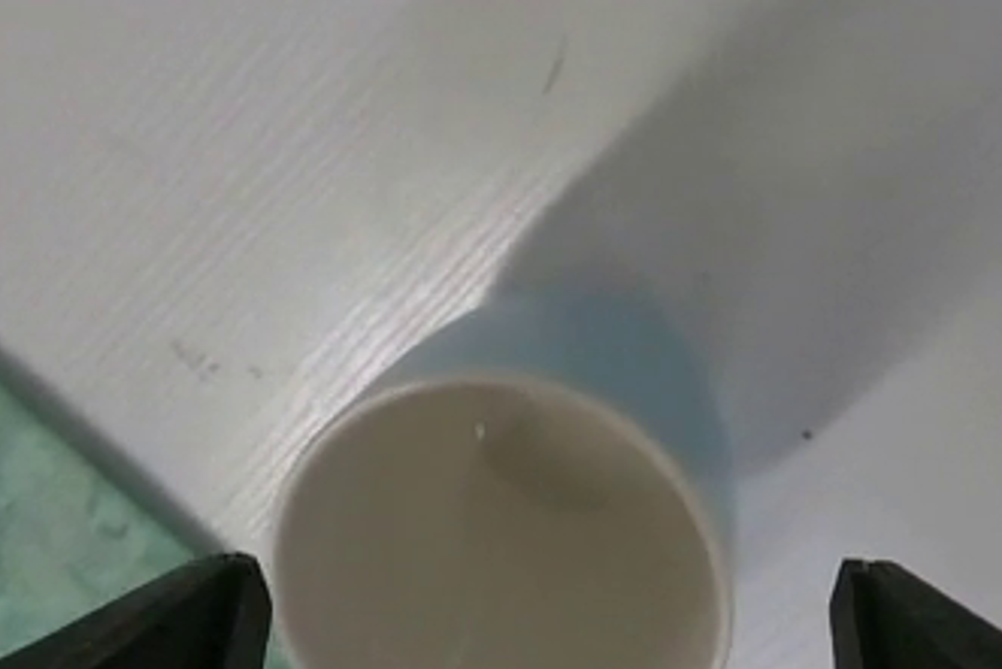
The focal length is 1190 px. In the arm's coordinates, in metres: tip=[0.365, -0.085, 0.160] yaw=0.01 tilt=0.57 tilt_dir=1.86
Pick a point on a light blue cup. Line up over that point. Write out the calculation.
Light blue cup: pixel (497, 561)
Spot straight below the gripper: (675, 321)
Error right in the picture ≈ -0.033 m
Error up in the picture ≈ -0.048 m
Picture right, in the arm's axes = (cos(yaw), sin(yaw)) = (cos(0.01), sin(0.01)) = (1.000, 0.010)
Picture up, in the arm's axes = (-sin(yaw), cos(yaw)) = (-0.010, 1.000)
Move = error right × picture right + error up × picture up = -0.033 × (1.000, 0.010) + (-0.048) × (-0.010, 1.000) = (-0.033, -0.048) m
New position = tip + move = (0.365, -0.085) + (-0.033, -0.048) = (0.332, -0.133) m
Length of the move = √((-0.033)² + (-0.048)²) = 0.058 m
Lined up already (within 0.02 m)? 0.058 ≥ 0.02, so no
